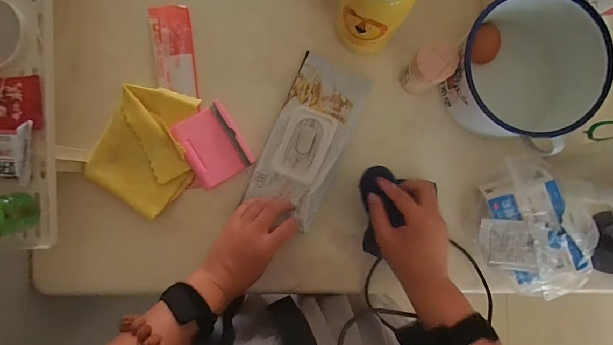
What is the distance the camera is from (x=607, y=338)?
1.612 meters

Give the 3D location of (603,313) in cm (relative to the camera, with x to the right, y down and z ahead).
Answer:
(141.4, 67.1, 163.7)

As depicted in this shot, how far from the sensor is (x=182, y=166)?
477 millimetres

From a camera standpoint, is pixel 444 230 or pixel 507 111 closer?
pixel 444 230

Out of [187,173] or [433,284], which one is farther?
[187,173]

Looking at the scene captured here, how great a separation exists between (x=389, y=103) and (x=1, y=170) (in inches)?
18.73

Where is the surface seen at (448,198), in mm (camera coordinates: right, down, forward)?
(206, 38, 496)

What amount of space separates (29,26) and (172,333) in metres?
0.378

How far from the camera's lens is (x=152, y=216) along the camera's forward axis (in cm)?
47.4

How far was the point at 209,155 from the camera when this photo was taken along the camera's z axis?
0.474 m

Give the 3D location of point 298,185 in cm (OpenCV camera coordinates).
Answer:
(-1.1, 1.7, 47.0)

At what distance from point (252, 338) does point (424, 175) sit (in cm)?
32.0

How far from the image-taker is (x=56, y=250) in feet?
1.624

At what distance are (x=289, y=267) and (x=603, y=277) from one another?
45.4 centimetres

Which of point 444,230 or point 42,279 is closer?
point 444,230

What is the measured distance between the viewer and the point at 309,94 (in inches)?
18.89

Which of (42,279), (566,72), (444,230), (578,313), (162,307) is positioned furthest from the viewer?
(578,313)

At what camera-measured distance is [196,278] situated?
39.5cm

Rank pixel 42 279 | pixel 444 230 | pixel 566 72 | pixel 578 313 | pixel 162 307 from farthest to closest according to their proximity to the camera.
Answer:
pixel 578 313
pixel 42 279
pixel 566 72
pixel 444 230
pixel 162 307

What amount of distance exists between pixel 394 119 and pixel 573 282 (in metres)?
0.315

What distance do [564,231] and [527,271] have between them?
0.069 m

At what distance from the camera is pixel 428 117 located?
19.31 inches

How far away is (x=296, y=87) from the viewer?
0.480m
